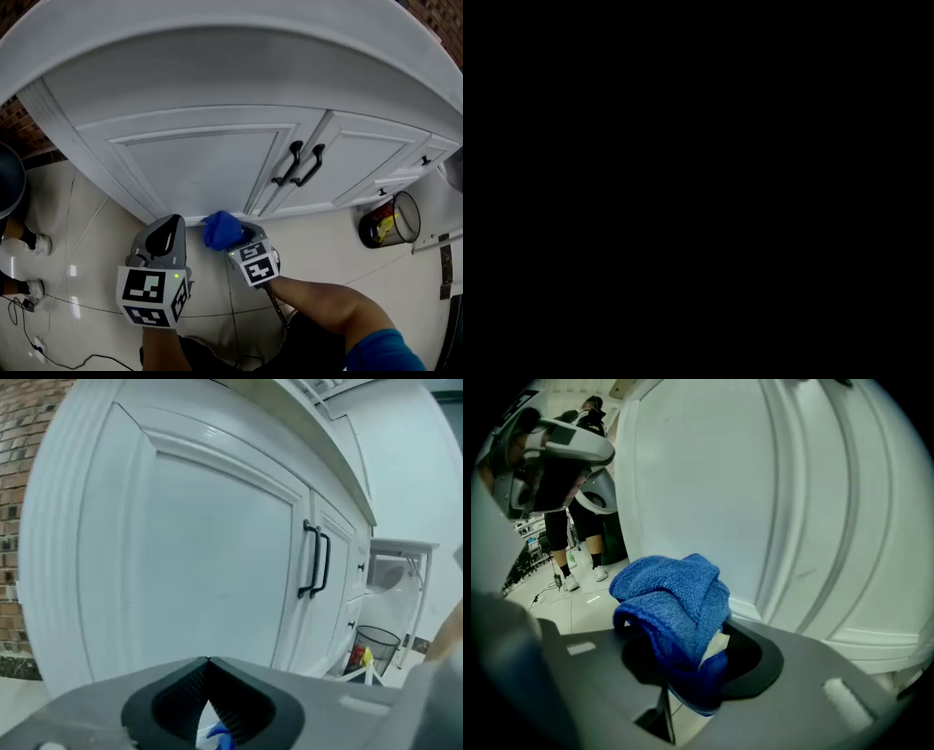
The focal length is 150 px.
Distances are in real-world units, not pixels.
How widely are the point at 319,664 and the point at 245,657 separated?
0.340 m

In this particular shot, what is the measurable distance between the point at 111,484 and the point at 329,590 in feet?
1.351

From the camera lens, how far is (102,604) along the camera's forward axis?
0.268 feet

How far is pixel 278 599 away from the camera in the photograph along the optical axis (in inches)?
8.37

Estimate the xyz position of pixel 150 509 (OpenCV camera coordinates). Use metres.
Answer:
(-0.062, -0.045, 0.105)

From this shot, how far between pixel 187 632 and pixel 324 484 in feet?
1.173

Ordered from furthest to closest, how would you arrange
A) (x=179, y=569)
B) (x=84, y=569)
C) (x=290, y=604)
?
(x=290, y=604) → (x=179, y=569) → (x=84, y=569)

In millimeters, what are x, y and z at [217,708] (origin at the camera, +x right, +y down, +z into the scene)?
(-6, 100, 77)

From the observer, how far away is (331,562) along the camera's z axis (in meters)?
0.316

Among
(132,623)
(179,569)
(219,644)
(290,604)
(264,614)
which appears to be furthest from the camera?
(290,604)

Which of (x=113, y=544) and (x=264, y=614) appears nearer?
(x=113, y=544)

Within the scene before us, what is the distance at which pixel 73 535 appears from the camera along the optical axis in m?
0.069

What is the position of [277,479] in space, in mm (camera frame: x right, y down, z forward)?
(62, -112, 190)

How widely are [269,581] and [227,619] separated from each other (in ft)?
0.251

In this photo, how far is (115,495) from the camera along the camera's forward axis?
0.086 metres

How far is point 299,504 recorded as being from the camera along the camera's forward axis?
22.6 cm

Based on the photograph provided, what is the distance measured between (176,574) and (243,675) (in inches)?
3.67

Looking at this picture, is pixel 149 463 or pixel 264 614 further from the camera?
pixel 264 614

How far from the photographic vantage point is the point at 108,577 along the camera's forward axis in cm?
8.5

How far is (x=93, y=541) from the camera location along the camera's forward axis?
7.8cm

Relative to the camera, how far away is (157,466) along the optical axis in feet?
0.349

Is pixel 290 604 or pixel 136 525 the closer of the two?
pixel 136 525

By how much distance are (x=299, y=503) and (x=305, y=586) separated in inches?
5.18
